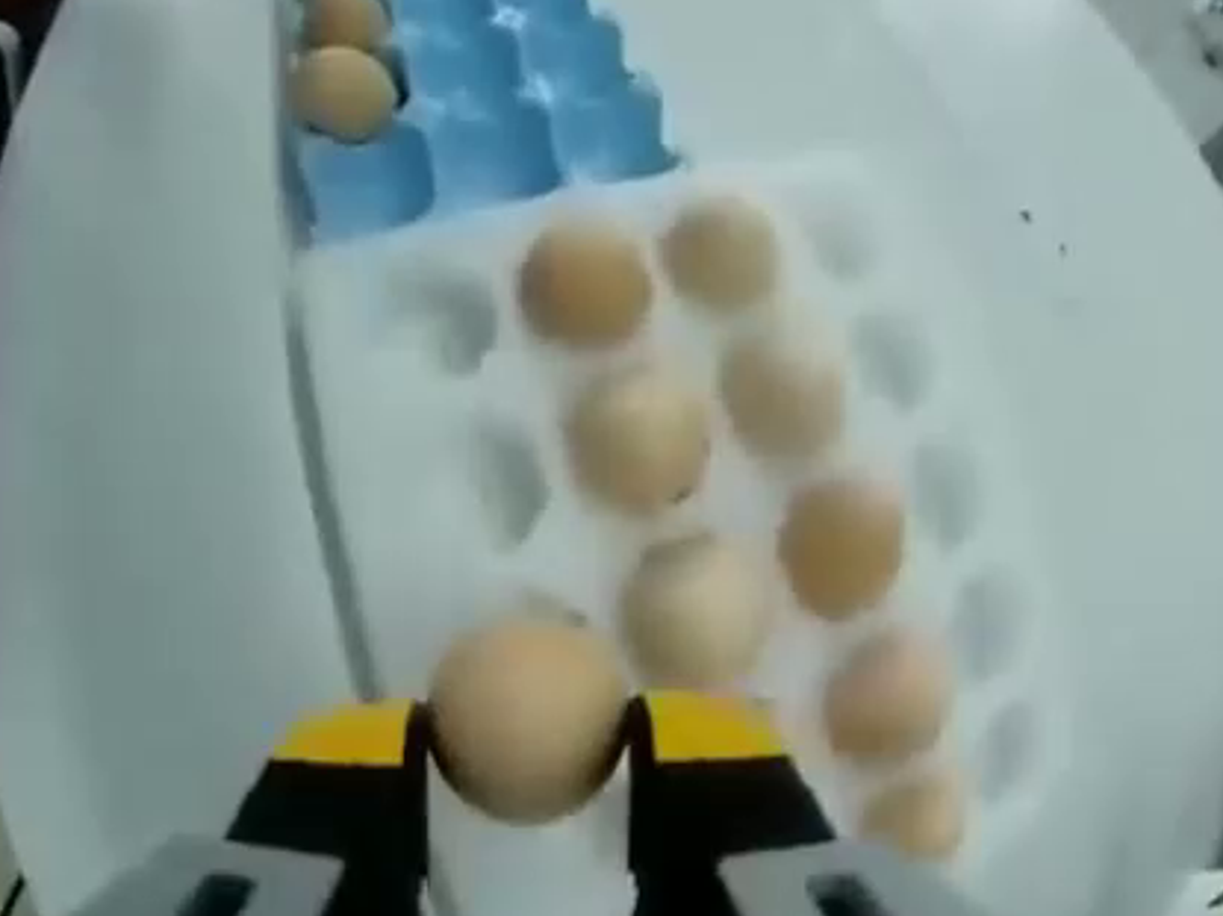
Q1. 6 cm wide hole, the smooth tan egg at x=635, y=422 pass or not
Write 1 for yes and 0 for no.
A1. 1

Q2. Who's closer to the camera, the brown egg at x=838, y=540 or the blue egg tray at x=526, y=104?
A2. The brown egg sits closer.

